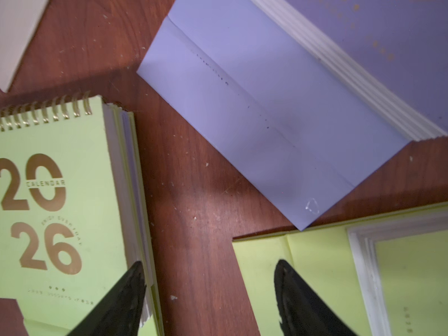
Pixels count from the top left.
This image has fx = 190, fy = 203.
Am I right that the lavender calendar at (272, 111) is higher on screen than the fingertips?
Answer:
Yes.
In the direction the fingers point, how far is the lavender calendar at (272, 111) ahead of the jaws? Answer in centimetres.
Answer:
About 5.5 cm.
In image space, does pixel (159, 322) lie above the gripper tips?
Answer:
No.
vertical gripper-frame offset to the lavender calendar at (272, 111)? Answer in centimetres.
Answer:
6.4 cm up.
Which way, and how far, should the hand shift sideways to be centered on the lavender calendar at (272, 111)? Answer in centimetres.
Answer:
3.6 cm right.
